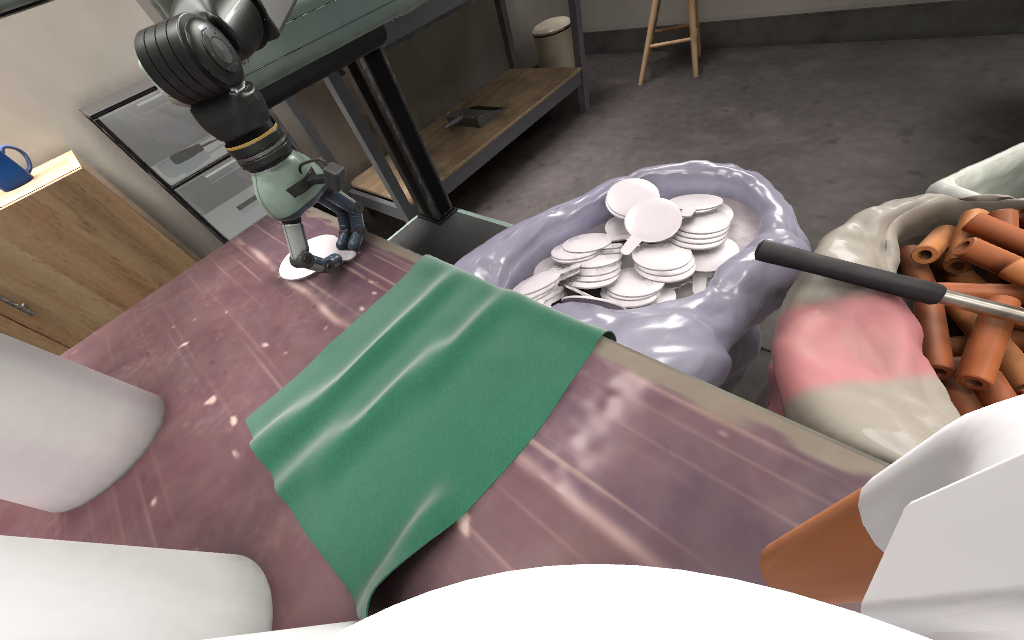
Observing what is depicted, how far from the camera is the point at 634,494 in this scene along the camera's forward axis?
0.246 metres

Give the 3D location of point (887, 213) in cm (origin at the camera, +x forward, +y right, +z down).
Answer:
(42.5, 43.7, -12.4)

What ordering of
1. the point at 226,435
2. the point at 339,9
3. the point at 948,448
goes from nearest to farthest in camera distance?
the point at 948,448
the point at 226,435
the point at 339,9

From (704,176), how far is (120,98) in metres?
1.555

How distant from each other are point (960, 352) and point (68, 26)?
215.9 cm

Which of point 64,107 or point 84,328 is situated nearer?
point 84,328

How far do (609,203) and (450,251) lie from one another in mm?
659

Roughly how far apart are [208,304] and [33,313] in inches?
36.29

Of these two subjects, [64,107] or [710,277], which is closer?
[710,277]

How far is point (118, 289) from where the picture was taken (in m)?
1.106

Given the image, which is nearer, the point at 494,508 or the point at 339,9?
the point at 494,508

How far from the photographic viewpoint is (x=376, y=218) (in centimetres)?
205.3

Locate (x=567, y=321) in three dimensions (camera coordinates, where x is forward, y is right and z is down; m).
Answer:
(0.347, 0.053, 0.001)

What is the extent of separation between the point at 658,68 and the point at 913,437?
9.072 feet

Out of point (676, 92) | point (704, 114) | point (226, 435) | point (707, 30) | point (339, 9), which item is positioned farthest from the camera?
point (707, 30)

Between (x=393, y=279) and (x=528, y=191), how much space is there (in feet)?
4.909

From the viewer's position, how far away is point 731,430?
25.5 cm

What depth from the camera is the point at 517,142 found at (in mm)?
2195

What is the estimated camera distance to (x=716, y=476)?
0.787 feet

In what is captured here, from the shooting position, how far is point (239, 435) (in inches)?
14.52

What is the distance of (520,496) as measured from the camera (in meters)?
0.263

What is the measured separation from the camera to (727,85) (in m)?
1.975

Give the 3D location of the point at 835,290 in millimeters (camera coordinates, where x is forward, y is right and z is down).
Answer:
(367, 325, -30)
